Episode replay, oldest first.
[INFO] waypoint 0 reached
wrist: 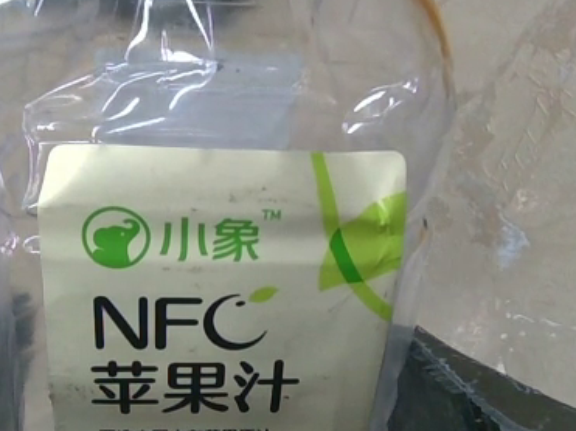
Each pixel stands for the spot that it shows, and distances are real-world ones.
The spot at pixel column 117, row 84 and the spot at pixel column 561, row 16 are 33.3 cm apart.
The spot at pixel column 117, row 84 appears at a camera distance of 8.5 cm.
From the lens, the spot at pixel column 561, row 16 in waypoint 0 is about 35.2 cm away.
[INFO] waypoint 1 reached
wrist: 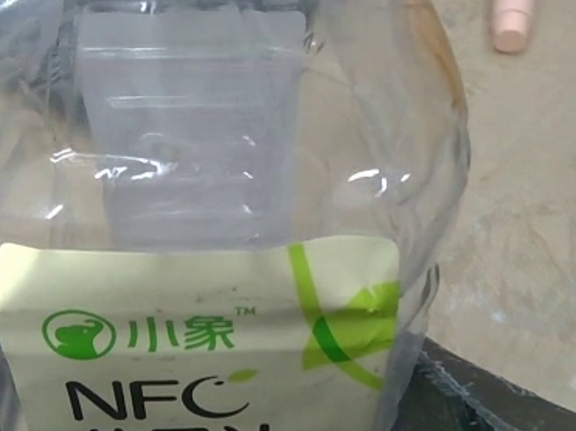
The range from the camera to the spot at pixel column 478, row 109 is 48.4 cm.
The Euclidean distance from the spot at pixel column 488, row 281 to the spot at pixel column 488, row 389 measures 32.3 cm.
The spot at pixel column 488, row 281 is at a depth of 40.2 cm.
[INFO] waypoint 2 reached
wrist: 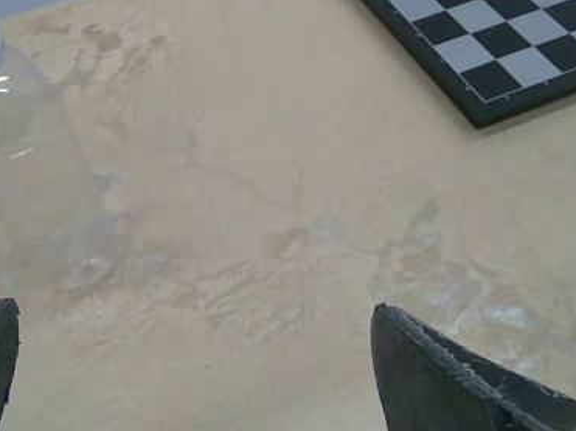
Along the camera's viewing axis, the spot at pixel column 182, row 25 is 56.1 cm out.
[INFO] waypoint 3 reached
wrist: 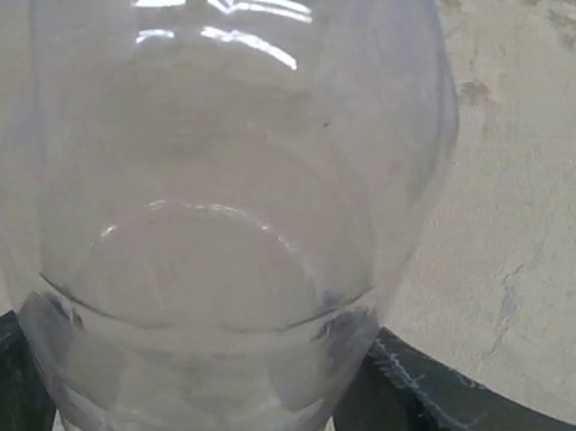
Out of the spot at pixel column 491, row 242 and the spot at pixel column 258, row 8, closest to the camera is the spot at pixel column 491, row 242.
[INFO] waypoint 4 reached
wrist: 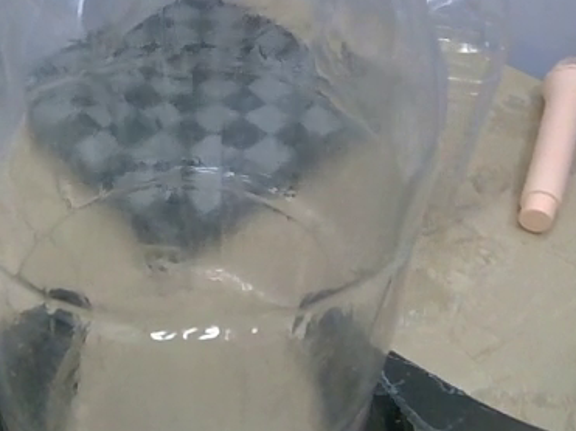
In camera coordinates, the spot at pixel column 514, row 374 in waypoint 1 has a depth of 36.7 cm.
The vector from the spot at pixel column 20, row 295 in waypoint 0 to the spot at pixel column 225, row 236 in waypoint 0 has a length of 3.1 cm.
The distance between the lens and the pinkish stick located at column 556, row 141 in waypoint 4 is 55.6 cm.
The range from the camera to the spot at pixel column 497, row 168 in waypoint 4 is 57.3 cm.
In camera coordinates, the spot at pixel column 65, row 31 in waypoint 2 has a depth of 55.9 cm.
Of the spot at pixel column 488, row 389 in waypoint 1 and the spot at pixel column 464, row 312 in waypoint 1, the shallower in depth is the spot at pixel column 488, row 389 in waypoint 1.
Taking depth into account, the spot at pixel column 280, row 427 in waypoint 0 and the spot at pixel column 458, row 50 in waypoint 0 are 31.5 cm apart.
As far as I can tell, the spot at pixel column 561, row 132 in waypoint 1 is 46.6 cm from the camera.
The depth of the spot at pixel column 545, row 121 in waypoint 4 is 58.5 cm.
